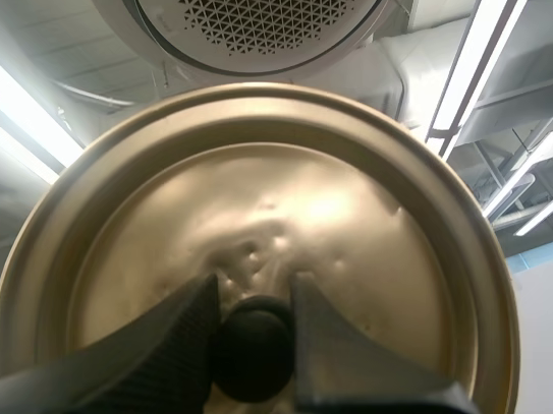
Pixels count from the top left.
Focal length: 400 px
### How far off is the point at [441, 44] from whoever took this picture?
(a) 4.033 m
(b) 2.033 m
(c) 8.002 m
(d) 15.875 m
b

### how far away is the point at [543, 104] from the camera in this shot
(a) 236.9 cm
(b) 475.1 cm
a

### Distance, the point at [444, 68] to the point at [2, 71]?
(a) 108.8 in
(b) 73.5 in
b

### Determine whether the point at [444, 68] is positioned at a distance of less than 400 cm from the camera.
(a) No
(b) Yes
b

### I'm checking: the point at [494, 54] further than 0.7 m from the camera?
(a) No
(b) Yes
b

